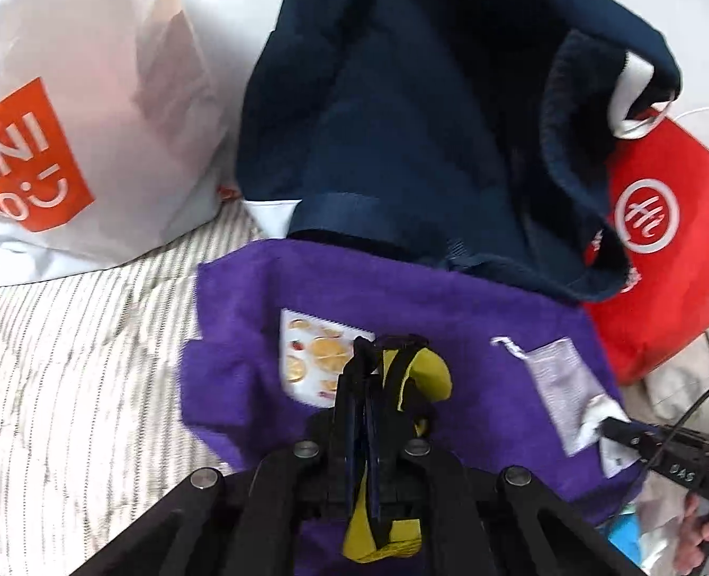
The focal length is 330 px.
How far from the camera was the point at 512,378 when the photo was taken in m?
0.236

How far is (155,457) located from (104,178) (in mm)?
152

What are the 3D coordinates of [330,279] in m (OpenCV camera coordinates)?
(-0.016, -0.006, 0.213)

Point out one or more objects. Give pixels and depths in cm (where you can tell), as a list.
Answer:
- white Miniso bag (72, 117)
- small fruit-print packet (308, 357): 18.1 cm
- navy garment (415, 117): 23.7 cm

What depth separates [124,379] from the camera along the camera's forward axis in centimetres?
15.3

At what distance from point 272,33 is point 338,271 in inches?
7.35

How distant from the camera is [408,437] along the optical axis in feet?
0.252

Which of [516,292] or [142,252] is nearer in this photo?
[142,252]

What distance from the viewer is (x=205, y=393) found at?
0.126 meters

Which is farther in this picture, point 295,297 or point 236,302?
point 295,297

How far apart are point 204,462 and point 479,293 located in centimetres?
22.7

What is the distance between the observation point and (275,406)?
0.150 m

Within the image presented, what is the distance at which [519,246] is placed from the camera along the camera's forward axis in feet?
0.910

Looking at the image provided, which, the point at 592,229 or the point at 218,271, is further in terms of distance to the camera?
the point at 592,229

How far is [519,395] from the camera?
0.227 meters

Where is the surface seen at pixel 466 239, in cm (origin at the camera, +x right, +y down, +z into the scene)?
(9.3, -4.1, 25.7)

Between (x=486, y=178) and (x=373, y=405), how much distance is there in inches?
10.25

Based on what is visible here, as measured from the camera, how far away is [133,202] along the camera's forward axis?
16.2 cm
